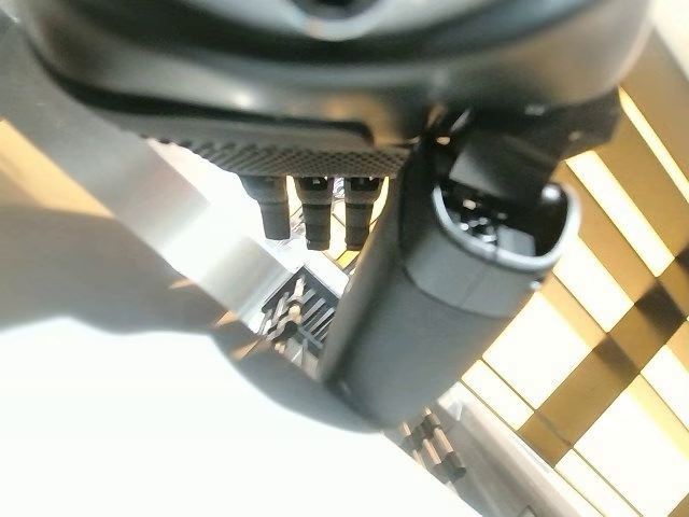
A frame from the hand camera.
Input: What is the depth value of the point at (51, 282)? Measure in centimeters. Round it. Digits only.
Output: 7
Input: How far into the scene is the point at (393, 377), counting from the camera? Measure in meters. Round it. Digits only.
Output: 0.08
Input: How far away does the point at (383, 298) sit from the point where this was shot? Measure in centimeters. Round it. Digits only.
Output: 7
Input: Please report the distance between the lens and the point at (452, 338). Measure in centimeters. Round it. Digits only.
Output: 7
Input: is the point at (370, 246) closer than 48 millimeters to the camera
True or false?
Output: false
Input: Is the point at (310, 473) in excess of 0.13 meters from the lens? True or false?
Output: false
